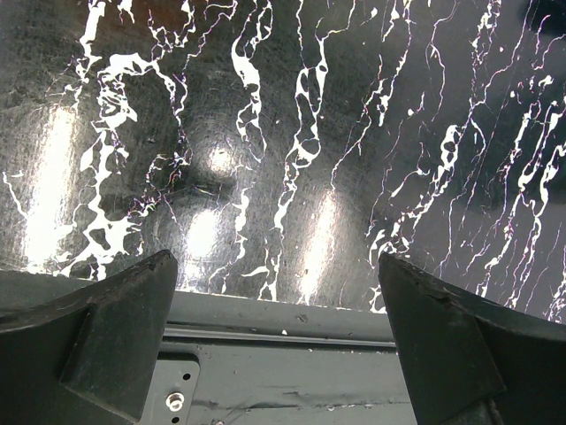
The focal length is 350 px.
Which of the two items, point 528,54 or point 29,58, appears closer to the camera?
point 29,58

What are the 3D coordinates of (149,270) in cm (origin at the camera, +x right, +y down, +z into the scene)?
(-4.6, 1.9, 11.6)

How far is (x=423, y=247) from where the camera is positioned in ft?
1.176

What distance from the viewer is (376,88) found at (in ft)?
0.977

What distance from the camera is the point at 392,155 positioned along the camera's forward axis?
31.9cm

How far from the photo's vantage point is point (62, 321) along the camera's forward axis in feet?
0.236

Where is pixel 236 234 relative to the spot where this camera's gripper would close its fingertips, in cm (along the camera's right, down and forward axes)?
(-3.6, -0.4, 12.9)

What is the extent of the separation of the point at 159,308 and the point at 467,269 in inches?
14.57

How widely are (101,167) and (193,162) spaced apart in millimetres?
61

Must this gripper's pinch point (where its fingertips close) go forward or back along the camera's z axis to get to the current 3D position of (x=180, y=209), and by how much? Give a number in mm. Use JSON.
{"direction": "forward", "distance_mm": 108}

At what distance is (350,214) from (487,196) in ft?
0.585

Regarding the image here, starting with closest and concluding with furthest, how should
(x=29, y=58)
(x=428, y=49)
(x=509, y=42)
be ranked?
(x=29, y=58) → (x=428, y=49) → (x=509, y=42)

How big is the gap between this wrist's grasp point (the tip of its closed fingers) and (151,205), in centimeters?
13.9

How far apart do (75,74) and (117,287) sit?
0.180 meters

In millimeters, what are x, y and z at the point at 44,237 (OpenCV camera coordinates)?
(-160, 15, 227)

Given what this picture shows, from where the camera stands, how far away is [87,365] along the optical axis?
0.260ft

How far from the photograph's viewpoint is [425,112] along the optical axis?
1.059ft

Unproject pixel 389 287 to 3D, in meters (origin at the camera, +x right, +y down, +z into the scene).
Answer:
(0.042, 0.029, 0.137)

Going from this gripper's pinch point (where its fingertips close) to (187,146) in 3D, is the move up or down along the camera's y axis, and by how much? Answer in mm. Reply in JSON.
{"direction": "up", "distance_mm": 69}

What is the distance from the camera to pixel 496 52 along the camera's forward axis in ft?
1.117

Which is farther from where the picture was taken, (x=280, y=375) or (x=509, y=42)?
(x=509, y=42)

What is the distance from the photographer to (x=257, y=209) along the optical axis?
0.280 meters

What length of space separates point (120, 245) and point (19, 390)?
199mm

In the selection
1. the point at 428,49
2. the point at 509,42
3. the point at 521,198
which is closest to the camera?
the point at 428,49

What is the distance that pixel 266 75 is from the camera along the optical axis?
26.0cm

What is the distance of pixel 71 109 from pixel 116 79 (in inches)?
1.35

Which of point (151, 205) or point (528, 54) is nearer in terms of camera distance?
point (151, 205)
